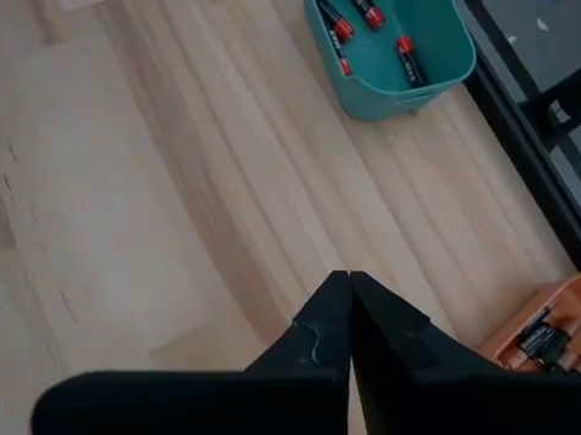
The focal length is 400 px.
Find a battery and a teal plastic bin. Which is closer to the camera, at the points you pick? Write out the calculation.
Battery: at (337, 23), depth: about 33.9 cm
Teal plastic bin: at (378, 96), depth: about 28.1 cm
Comparison: 28.1 < 33.9
Answer: teal plastic bin
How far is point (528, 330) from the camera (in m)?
0.29
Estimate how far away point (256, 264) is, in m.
0.29
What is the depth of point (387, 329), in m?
0.07
